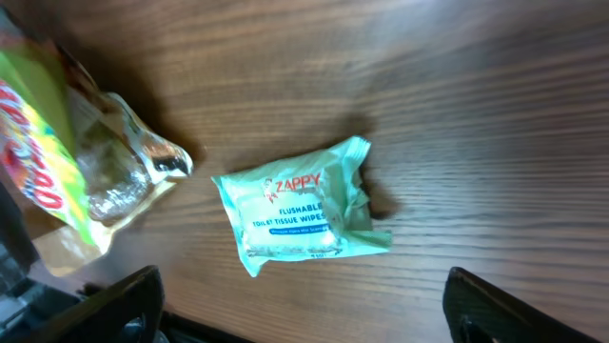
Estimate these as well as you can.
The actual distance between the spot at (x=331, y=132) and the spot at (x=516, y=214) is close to eleven centimetres.
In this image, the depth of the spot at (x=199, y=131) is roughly twenty-four centimetres.
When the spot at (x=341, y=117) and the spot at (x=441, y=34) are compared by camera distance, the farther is the spot at (x=341, y=117).
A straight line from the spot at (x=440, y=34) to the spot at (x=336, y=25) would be five centimetres long.
